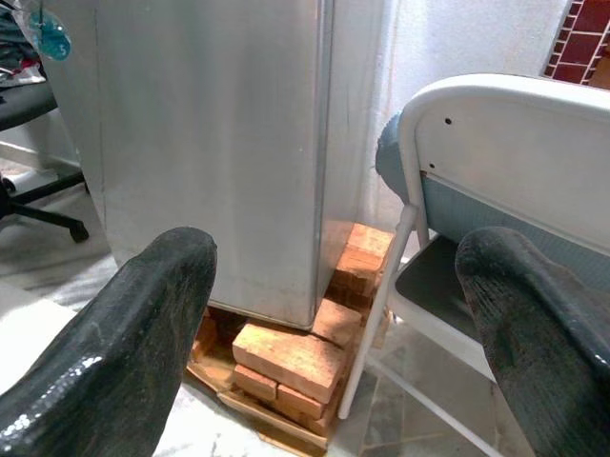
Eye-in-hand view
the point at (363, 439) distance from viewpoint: 770 millimetres
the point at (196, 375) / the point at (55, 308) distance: 487 millimetres
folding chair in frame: true
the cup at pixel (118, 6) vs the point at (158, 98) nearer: not found
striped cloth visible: false
